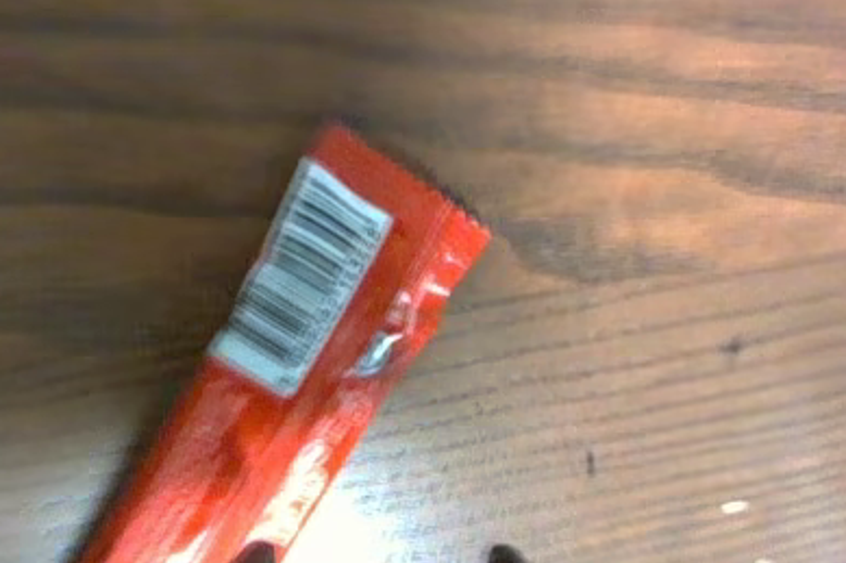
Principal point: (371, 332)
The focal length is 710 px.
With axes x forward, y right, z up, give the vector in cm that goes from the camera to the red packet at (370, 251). (10.9, 0.0, 1.2)
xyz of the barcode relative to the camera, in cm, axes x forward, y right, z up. (10.8, -0.6, 1.6)
